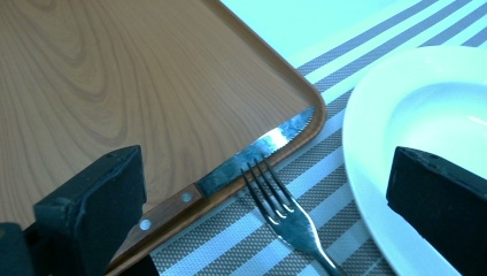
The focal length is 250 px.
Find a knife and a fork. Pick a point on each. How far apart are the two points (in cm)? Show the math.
Knife: pixel (153, 230), depth ≈ 14.1 cm
Fork: pixel (286, 216), depth ≈ 15.8 cm
Difference across the image ≈ 7.8 cm
Depth difference = 15.8 − 14.1 = 1.7 cm
Total distance = √(difference across the image² + depth difference²) = √(7.8² + 1.7²) = 8.0 cm
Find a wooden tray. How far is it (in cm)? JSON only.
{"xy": [147, 73], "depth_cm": 21.3}
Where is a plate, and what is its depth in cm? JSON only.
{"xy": [416, 108], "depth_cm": 18.5}
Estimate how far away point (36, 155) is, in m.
0.17
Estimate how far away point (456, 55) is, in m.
0.19
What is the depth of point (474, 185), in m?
0.07
